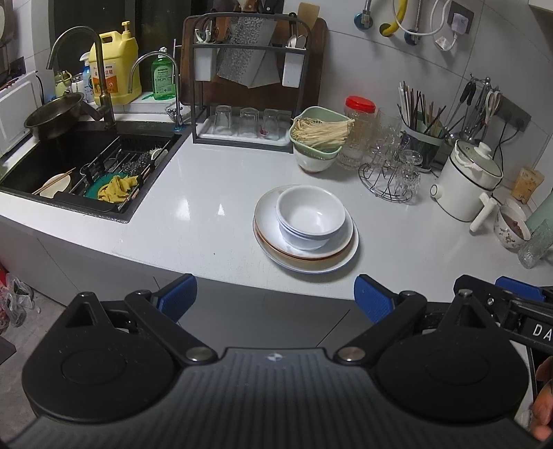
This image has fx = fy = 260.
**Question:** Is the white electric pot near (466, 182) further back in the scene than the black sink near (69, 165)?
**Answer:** No.

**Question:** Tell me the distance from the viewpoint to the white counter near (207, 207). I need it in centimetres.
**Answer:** 52.4 centimetres.

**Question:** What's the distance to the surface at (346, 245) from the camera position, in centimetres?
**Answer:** 43.3 centimetres.

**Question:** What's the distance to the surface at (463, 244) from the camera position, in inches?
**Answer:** 21.2 inches.

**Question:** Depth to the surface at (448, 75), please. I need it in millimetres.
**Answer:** 596 millimetres.

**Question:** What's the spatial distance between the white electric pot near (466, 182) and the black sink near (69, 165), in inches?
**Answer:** 53.7 inches.

